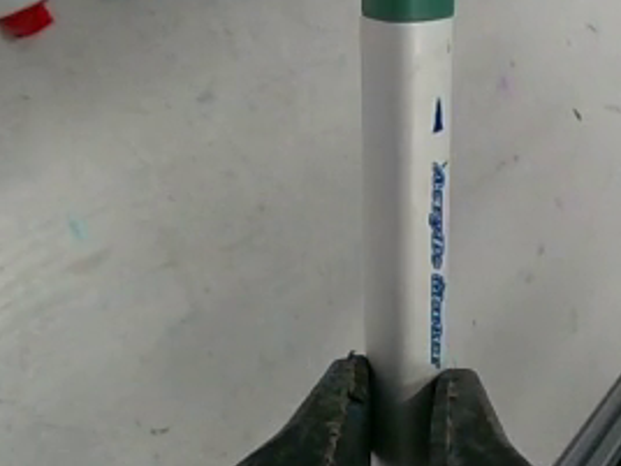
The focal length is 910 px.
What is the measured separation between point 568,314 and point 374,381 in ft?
1.093

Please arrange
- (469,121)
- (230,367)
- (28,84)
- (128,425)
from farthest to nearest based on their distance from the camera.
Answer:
1. (469,121)
2. (230,367)
3. (128,425)
4. (28,84)

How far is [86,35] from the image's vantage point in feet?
0.807

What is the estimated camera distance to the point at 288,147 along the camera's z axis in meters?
0.300

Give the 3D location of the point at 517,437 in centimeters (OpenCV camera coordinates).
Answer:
(9.7, 9.5, 41.2)

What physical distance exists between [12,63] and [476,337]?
224 mm

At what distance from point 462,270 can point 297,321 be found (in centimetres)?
9.7

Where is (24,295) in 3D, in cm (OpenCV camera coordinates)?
(-6.9, 1.6, 23.5)

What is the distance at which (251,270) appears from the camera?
11.39 inches

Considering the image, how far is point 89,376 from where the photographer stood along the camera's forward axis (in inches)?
9.79

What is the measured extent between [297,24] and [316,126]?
0.033 metres

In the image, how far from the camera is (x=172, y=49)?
0.266 meters

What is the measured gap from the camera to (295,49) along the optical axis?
0.300 metres

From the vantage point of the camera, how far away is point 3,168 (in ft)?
0.758

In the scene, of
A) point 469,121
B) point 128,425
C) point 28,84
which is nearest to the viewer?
point 28,84

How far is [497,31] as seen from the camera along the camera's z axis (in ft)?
1.268

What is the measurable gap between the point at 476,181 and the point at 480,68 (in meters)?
0.047

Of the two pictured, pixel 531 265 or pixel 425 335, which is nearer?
pixel 425 335

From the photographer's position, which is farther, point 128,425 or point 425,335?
point 128,425

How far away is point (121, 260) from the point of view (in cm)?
25.6

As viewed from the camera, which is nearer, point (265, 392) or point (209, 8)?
point (209, 8)

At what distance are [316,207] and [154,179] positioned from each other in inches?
2.59

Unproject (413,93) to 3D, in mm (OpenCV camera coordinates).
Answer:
(14, -18, 121)
